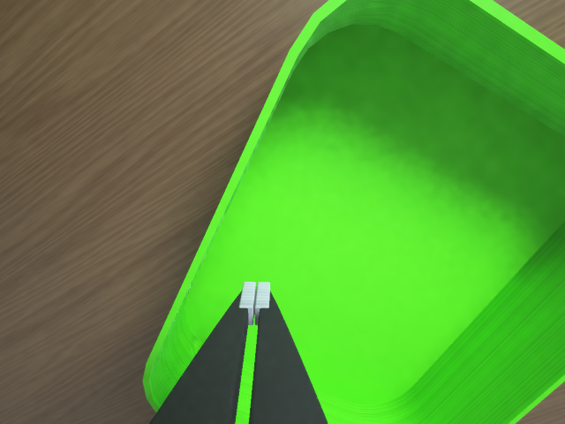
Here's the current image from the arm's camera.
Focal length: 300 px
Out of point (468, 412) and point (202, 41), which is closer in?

point (202, 41)

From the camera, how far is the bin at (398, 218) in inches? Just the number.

8.9

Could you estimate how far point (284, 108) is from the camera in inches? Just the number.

7.8

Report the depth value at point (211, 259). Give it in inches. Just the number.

9.4

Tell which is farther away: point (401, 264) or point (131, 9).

point (401, 264)

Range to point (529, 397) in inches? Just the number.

7.7

